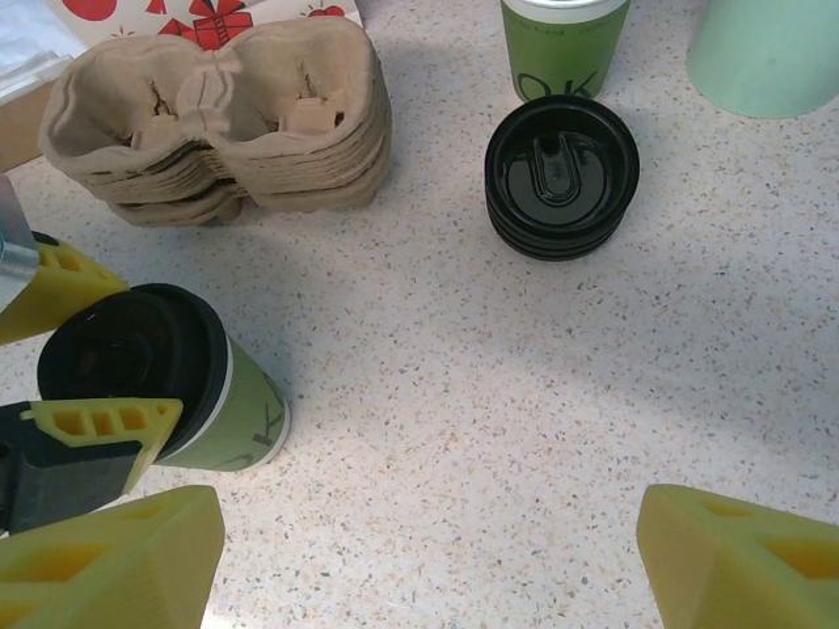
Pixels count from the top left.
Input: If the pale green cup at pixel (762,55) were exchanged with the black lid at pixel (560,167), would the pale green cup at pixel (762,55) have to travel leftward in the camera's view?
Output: Yes
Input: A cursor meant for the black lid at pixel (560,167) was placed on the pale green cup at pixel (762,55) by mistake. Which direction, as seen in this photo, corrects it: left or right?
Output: Left
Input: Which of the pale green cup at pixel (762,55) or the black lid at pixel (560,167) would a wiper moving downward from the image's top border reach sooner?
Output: The pale green cup
